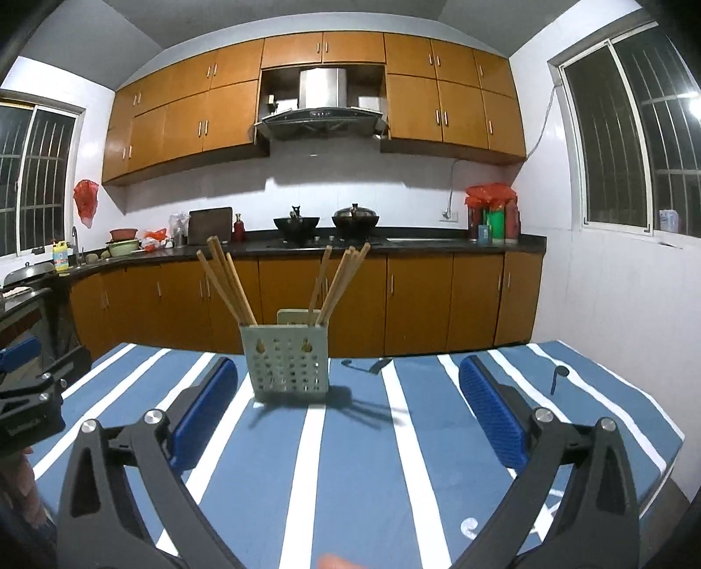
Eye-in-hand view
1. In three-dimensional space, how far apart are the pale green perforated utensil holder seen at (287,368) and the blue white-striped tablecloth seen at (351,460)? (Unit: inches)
They're about 6.7in apart.
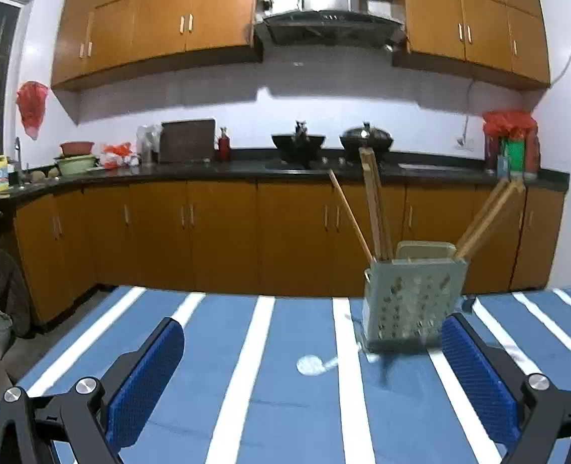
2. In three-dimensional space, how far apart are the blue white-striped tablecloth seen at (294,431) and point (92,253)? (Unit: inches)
They're about 77.3in apart.
